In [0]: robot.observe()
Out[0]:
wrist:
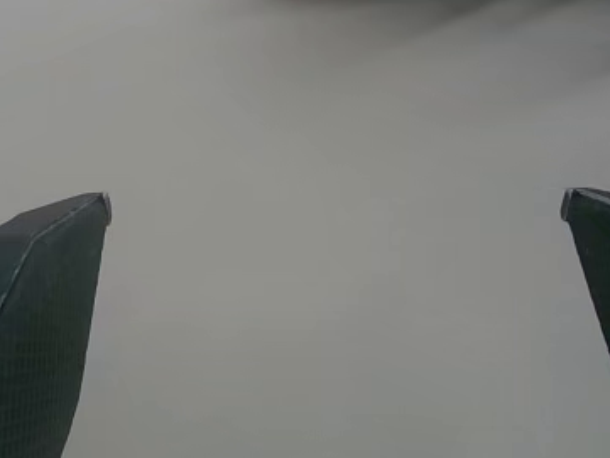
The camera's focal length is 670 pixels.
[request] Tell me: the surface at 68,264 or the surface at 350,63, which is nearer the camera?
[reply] The surface at 68,264
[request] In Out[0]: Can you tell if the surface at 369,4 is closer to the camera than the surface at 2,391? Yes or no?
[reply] No
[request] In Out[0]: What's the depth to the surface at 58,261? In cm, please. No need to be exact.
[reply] 8 cm
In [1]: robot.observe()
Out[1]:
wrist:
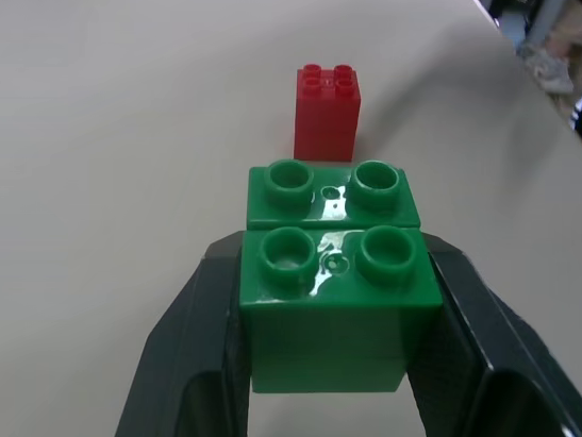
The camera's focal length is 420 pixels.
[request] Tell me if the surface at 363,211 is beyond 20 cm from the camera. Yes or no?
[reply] No
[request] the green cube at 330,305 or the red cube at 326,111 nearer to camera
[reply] The green cube
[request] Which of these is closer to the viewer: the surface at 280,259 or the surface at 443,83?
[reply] The surface at 280,259
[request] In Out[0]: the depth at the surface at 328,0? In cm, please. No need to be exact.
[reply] 32 cm
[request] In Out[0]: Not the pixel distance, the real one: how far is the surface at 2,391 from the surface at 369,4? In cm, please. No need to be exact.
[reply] 29 cm
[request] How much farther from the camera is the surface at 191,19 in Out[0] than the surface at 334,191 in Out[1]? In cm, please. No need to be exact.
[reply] 23 cm
